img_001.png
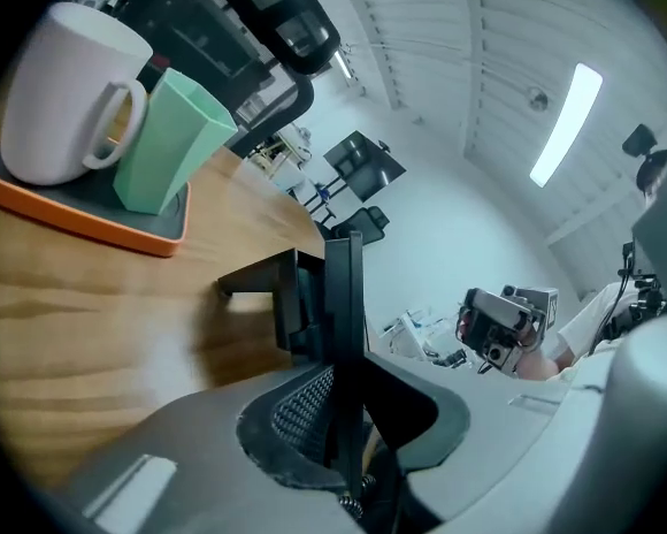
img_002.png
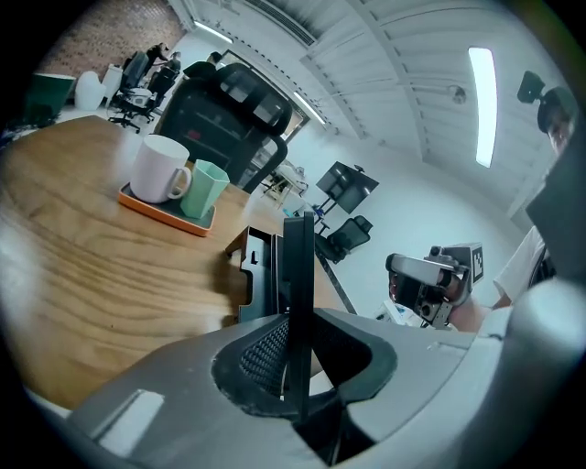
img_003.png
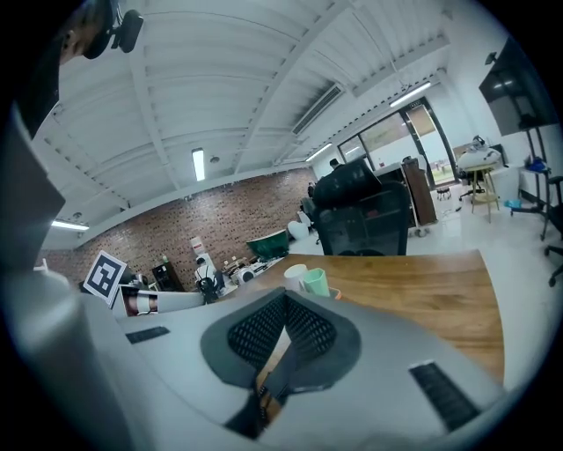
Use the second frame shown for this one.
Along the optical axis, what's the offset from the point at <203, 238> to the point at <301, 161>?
about 335.2 cm
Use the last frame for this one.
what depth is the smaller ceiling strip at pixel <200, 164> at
about 201.6 cm
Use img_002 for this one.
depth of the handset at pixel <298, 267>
about 9.8 cm
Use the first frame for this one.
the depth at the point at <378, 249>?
about 215.8 cm
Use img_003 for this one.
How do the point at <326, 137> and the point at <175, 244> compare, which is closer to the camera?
the point at <175, 244>
